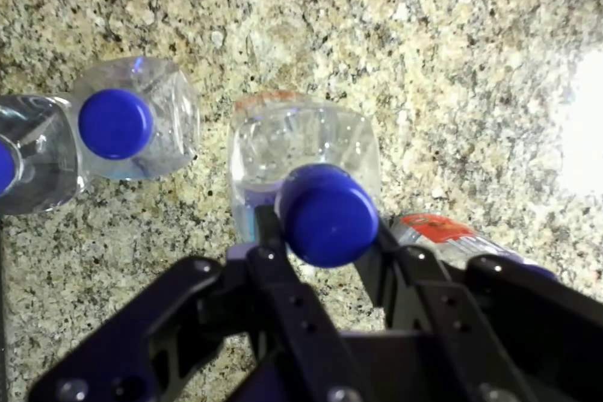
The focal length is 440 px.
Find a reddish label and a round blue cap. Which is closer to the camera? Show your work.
Reddish label: at (437, 227), depth ~ 34.0 cm
Round blue cap: at (325, 206), depth ~ 13.7 cm
Comparison: 13.7 < 34.0
Answer: round blue cap
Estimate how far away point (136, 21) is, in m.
0.345
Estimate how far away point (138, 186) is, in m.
0.372
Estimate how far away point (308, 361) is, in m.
0.077
